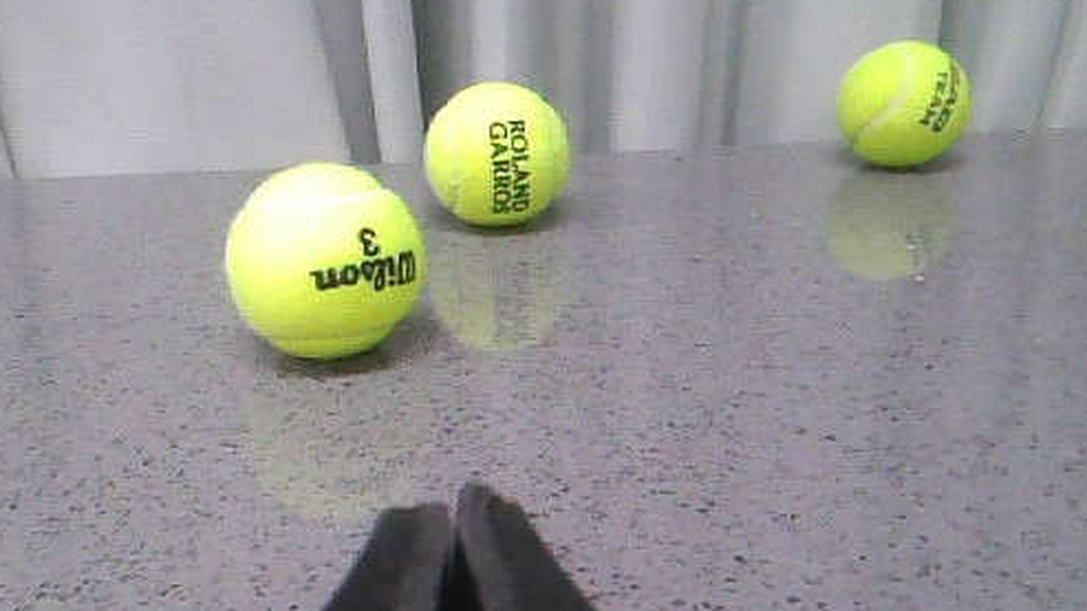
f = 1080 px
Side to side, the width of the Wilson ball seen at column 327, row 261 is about 2.6 inches.
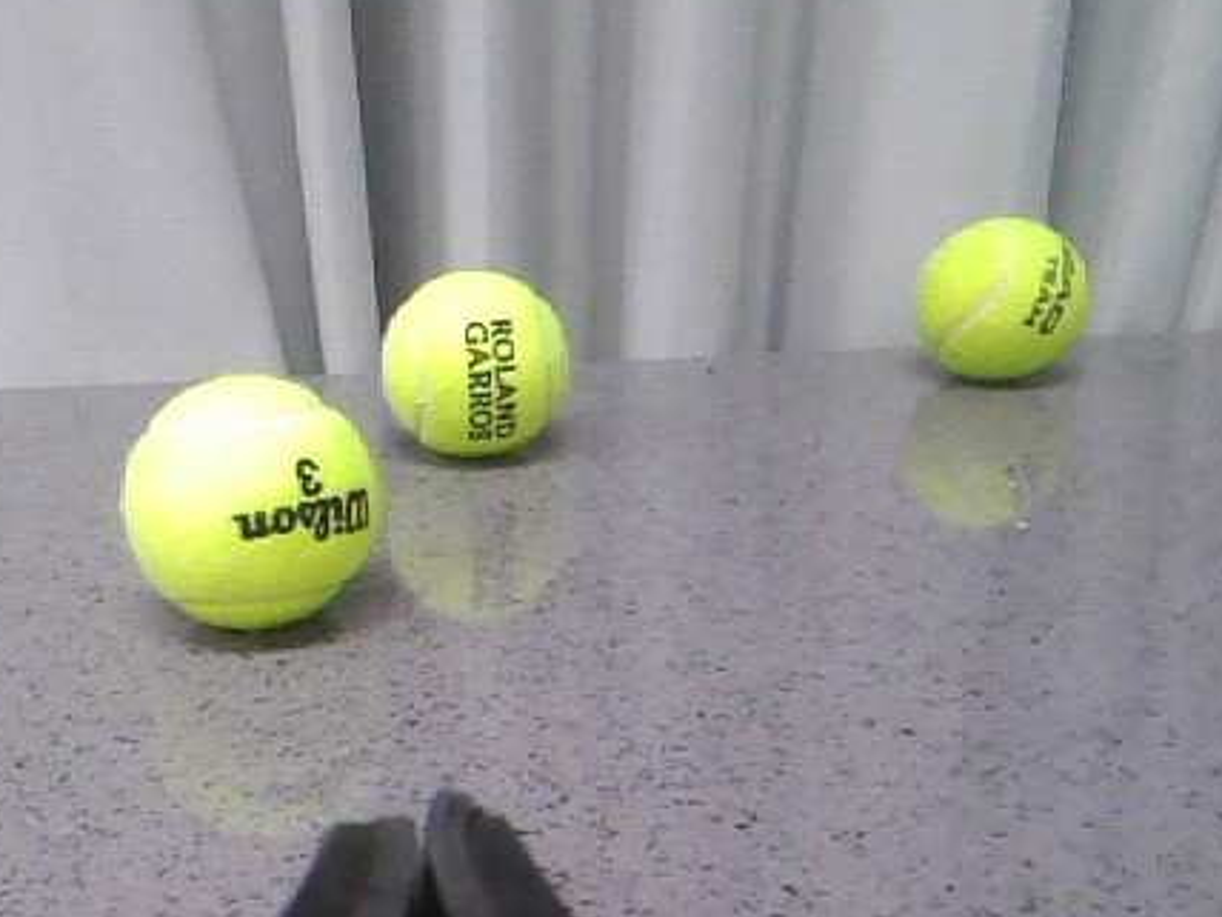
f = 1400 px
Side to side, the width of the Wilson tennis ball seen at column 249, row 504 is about 2.7 inches.
